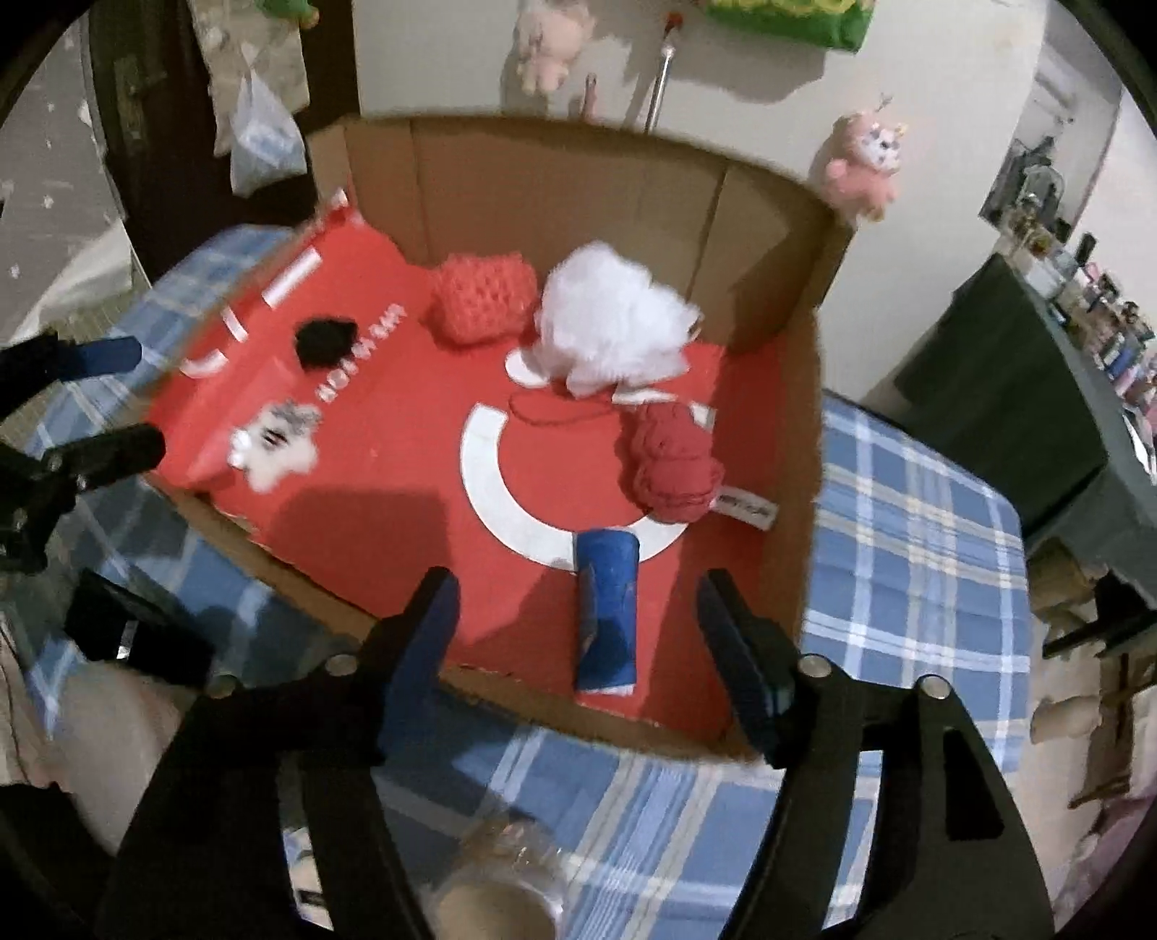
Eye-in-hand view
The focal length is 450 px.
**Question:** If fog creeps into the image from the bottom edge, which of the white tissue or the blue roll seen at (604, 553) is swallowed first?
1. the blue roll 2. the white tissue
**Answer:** 1. the blue roll

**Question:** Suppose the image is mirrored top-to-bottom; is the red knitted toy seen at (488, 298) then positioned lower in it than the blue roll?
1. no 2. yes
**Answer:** 2. yes

